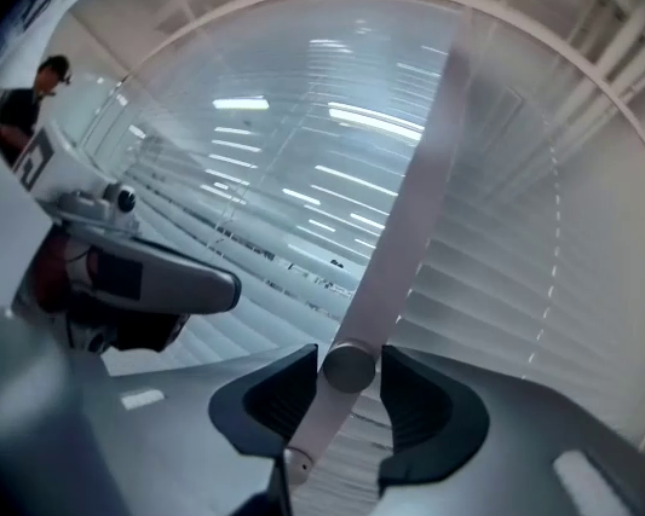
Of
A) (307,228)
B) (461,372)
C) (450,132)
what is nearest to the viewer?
(461,372)

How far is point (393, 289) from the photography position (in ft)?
0.351

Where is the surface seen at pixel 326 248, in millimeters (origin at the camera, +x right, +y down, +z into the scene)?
(3, -9, 169)

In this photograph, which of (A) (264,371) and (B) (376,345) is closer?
(A) (264,371)

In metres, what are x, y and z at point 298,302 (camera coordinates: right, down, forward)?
(-0.023, 0.041, 0.166)

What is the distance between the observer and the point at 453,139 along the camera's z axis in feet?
0.342

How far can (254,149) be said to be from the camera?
0.208 metres

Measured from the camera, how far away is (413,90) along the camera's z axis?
7.05 inches

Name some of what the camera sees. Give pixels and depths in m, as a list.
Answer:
- wand [396,230]: 0.115 m

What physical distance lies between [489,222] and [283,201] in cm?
21.3

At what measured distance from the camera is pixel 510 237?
127 millimetres

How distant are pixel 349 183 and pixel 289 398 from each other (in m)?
0.179

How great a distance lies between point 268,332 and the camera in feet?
0.550

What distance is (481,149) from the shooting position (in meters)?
0.145

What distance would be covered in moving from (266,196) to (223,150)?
12.0 centimetres

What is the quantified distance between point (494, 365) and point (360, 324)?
0.151m

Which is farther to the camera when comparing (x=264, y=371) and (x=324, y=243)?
(x=324, y=243)

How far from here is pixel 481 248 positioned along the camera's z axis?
5.24 inches
